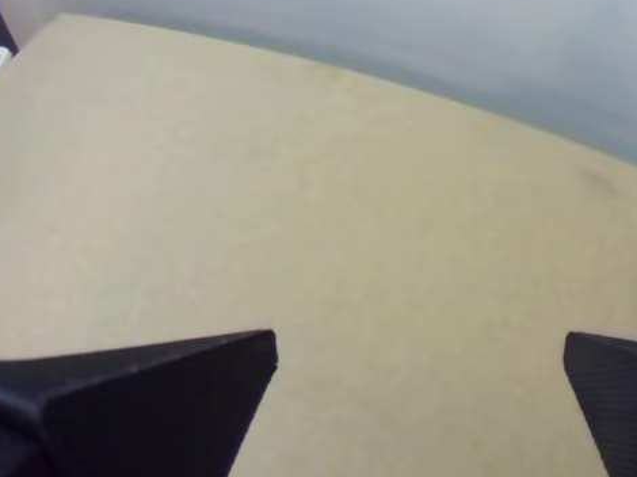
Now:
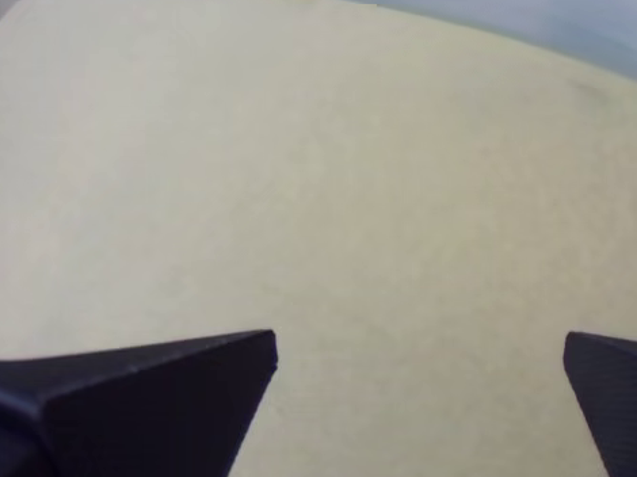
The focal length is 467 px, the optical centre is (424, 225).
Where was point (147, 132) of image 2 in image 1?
[167, 197]
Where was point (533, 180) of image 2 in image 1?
[538, 273]
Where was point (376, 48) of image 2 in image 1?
[393, 129]
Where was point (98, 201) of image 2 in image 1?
[118, 263]
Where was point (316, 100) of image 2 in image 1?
[334, 182]
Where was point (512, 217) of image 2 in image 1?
[517, 310]
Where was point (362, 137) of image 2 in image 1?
[378, 223]
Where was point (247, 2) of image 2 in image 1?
[267, 67]
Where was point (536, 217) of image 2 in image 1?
[538, 310]
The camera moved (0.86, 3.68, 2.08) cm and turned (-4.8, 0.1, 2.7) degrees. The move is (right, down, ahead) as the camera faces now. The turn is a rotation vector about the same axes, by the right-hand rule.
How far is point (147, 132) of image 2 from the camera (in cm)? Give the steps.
In image 1: (167, 197)
Lens distortion: too large to triangulate
Estimated depth ~ 35.3 cm
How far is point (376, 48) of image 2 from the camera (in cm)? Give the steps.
In image 1: (393, 129)
Lens distortion: too large to triangulate
Estimated depth ~ 40.8 cm
